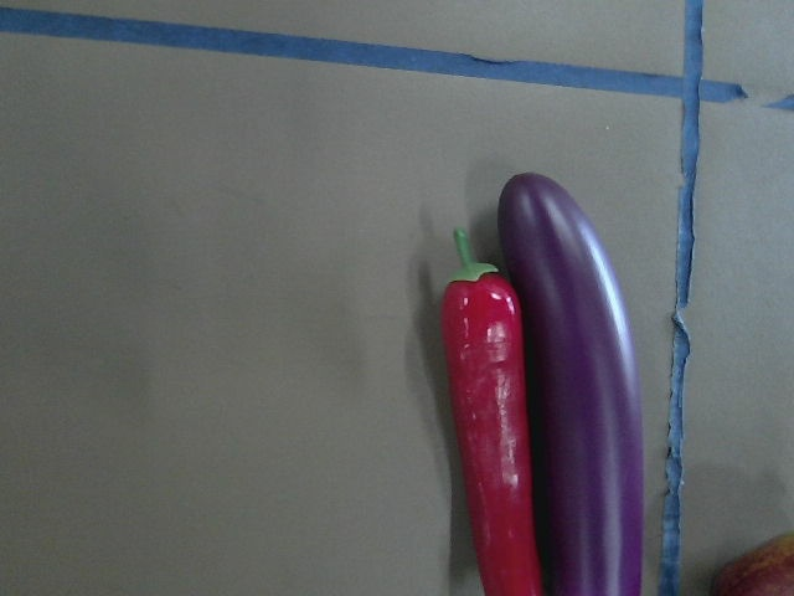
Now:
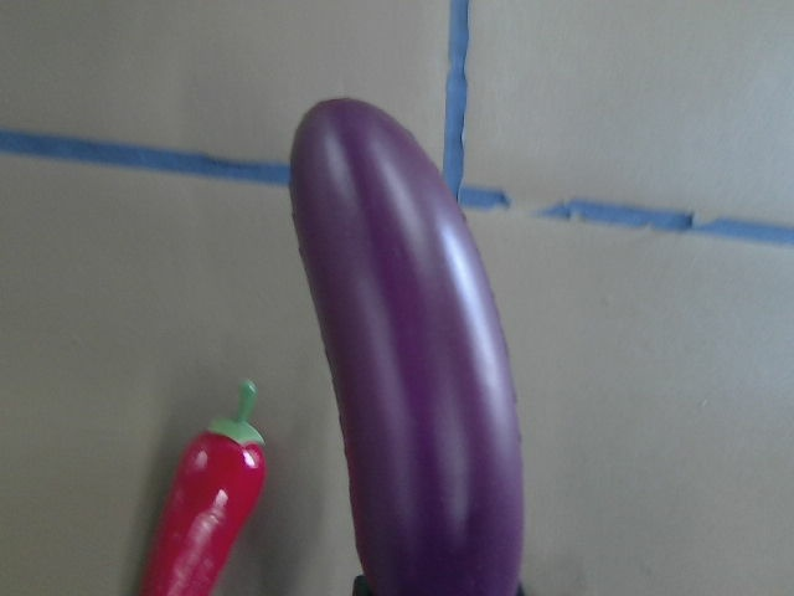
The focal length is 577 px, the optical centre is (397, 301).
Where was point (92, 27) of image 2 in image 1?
out of view
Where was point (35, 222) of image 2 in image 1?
[322, 124]
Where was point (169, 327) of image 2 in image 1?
[446, 221]
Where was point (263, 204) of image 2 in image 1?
[524, 102]
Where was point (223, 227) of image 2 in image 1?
[489, 126]
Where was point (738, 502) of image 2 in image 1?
out of view
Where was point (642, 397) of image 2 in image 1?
out of view
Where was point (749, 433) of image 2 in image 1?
out of view
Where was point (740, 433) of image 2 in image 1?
out of view
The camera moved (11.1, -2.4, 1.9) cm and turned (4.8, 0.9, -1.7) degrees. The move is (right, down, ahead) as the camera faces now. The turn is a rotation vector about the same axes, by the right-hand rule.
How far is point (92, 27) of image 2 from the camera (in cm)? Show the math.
Match in image 1: out of view, so can't triangulate
Depth by eye ≈ 23.7 cm
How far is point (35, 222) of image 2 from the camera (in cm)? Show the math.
Match in image 1: (322, 124)
Lens distortion: small
With the camera's turn undone = (322, 124) rotated by (-4.8, -0.9, 1.7) degrees = (319, 173)
Parallax in x = 319 − 35 = 284 px
Pixels from centre = 319 − 397 = -78 px
Depth = (focal length × move right − pixels from centre × move ahead) ÷ parallax = (577 × 11.1 − (-78) × 1.9) ÷ 284 = (6404.7 − (-148.2)) ÷ 284 = 6552.9 ÷ 284 = 23.1 cm
